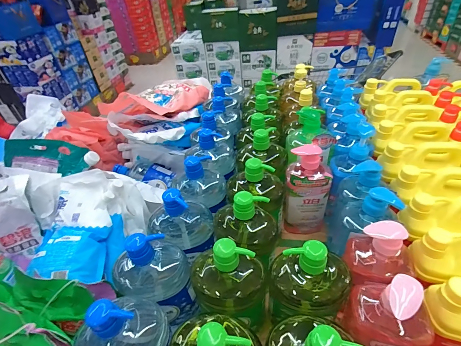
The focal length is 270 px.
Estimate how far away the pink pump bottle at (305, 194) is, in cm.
60.5
